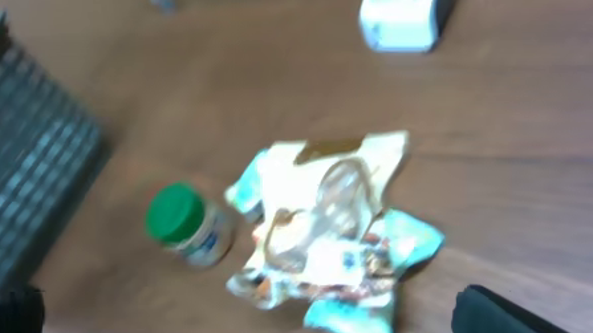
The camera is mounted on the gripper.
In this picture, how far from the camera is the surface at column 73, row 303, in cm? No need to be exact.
57 centimetres
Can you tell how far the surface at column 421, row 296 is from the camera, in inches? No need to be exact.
15 inches
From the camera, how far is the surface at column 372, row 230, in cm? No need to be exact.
39 centimetres
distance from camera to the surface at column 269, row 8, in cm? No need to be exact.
78 centimetres
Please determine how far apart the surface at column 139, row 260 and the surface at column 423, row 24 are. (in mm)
461 millimetres
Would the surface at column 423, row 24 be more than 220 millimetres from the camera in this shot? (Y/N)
Y
